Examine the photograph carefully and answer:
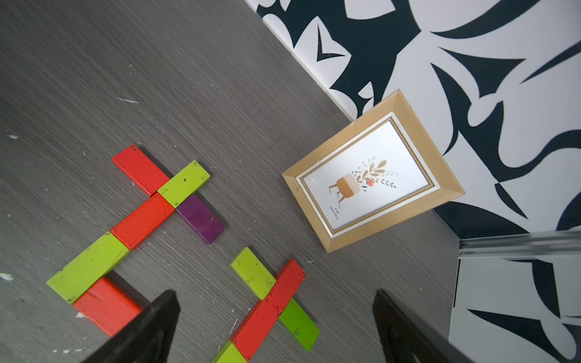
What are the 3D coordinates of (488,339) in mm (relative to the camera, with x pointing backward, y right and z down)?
(-394, 406, 283)

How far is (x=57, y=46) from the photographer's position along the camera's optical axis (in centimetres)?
27.2

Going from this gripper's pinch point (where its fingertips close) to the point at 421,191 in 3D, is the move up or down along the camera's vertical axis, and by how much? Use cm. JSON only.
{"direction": "up", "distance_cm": 4.1}

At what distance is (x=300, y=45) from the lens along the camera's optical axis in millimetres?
459

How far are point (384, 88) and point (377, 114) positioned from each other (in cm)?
21.2

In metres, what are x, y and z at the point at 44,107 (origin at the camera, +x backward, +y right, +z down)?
(-0.243, -0.282, -0.085)

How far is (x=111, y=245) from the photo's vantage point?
214 millimetres

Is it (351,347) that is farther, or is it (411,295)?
(411,295)

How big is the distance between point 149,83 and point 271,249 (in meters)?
0.295

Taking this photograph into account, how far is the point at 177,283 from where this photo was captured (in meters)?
0.239

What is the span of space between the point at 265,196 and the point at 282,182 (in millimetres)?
41

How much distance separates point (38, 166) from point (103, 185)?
63mm

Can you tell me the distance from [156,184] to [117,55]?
0.205 m

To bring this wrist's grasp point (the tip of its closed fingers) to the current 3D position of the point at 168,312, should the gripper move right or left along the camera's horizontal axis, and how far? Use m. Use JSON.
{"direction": "left", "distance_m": 0.047}

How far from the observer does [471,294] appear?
46.0cm

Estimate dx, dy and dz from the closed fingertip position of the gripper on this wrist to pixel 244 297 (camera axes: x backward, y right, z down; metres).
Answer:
(-0.167, -0.047, 0.088)

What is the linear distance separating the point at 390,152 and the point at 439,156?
0.051 m

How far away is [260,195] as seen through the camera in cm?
31.9

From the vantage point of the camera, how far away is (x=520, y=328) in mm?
375

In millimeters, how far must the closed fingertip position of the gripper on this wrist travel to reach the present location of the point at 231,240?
196

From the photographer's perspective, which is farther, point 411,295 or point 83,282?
point 411,295

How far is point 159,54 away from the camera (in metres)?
0.327

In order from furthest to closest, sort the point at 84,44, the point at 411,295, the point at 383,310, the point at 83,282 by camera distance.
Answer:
the point at 411,295, the point at 84,44, the point at 83,282, the point at 383,310

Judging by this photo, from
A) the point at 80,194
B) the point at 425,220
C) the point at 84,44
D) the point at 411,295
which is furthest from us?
the point at 425,220

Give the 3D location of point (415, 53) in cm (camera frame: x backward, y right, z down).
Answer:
(-36.7, 24.7, -21.8)

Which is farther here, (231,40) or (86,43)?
(231,40)

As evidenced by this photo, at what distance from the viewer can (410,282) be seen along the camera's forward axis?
1.296 feet
